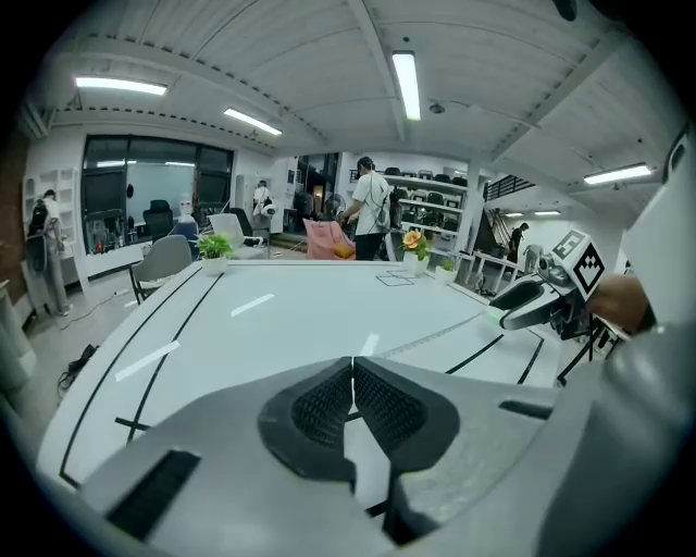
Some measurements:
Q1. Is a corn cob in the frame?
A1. No.

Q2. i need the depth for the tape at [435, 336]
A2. Around 24.4 centimetres.

